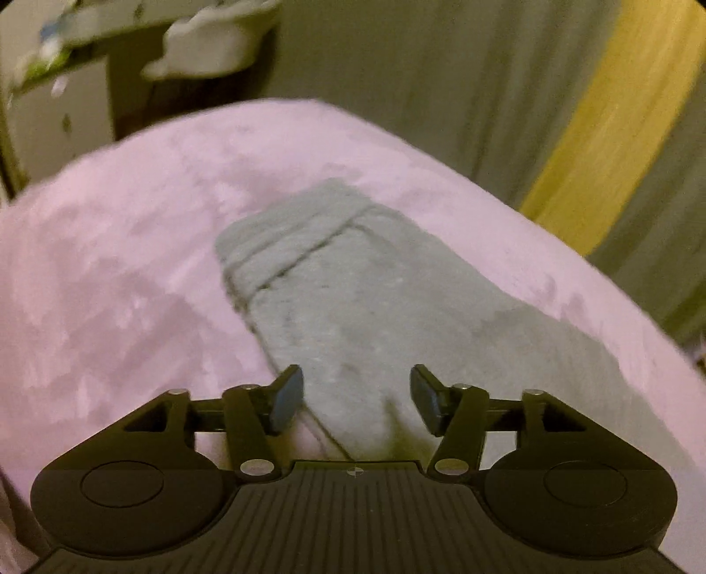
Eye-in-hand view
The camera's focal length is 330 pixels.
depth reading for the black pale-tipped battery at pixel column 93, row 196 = No black pale-tipped battery in view.
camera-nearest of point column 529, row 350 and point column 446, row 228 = Point column 529, row 350.
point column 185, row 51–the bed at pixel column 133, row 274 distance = 1150 mm.
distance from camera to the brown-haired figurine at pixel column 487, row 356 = Not in the image.
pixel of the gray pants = column 353, row 300
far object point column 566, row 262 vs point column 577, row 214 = Point column 577, row 214.
